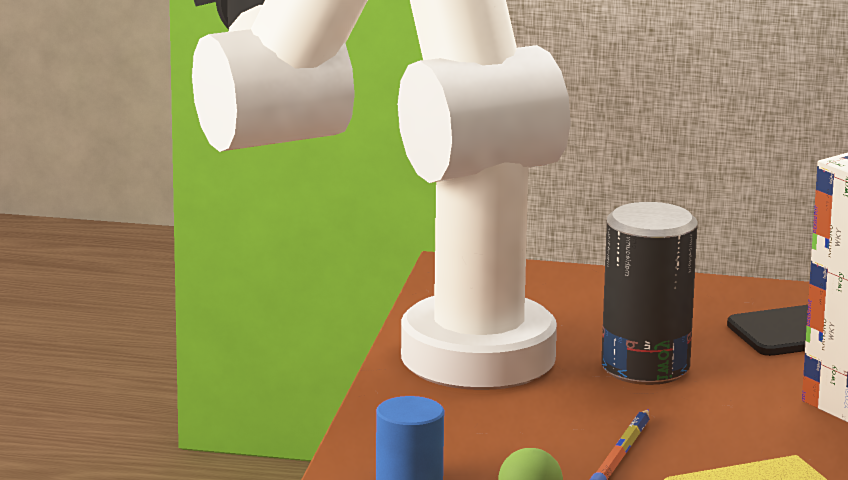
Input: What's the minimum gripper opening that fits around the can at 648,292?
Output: The breadth of the can at 648,292 is about 0.07 metres.
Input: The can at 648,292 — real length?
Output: The longest visible dimension of the can at 648,292 is 0.13 metres.
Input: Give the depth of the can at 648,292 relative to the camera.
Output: In this image, the depth of the can at 648,292 is roughly 2.03 metres.
